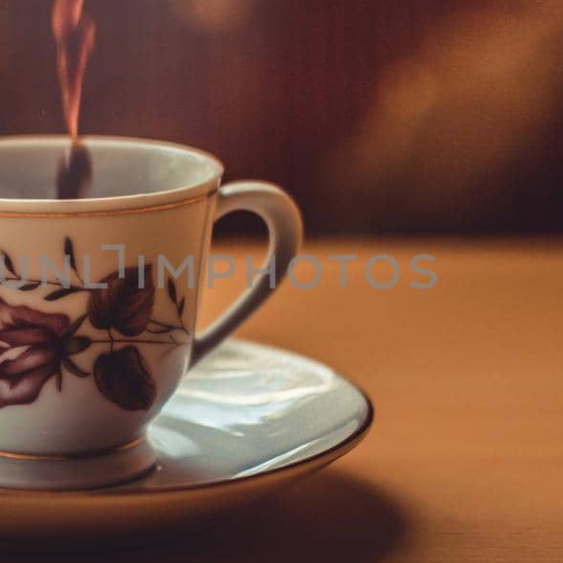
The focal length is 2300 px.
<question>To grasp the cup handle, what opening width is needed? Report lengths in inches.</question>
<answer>From the image, the width of the cup handle is estimated at 0.7 in.</answer>
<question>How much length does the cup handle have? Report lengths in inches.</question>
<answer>The real-world length of the cup handle comes to approximately 1.6 in.</answer>
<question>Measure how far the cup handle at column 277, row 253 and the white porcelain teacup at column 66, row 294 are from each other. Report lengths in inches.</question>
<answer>A straight line from the cup handle at column 277, row 253 to the white porcelain teacup at column 66, row 294 would be 2.7 in long.</answer>
